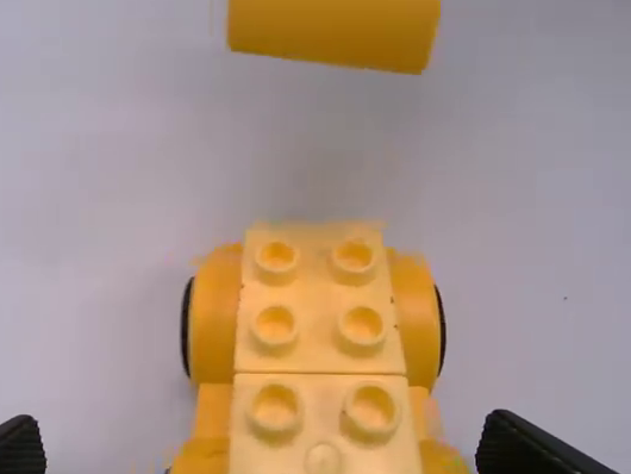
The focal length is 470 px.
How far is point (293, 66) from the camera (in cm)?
22.6
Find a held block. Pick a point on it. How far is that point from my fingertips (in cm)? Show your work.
Where the fingertips would meet: at (262, 438), depth ≈ 9.5 cm
Held block: at (324, 461), depth ≈ 7.6 cm
Forward = object depth - fingertip depth = 7.6 - 9.5 = -1.9 cm
Right of the fingertips ≈ 1.0 cm
Down from the fingertips ≈ -0.3 cm
Distance = √(forward² + right² + down²) = √((-1.9)² + 1.0² + (-0.3)²) = 2.2 cm
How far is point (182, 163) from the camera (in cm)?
18.3
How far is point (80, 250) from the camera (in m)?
0.16
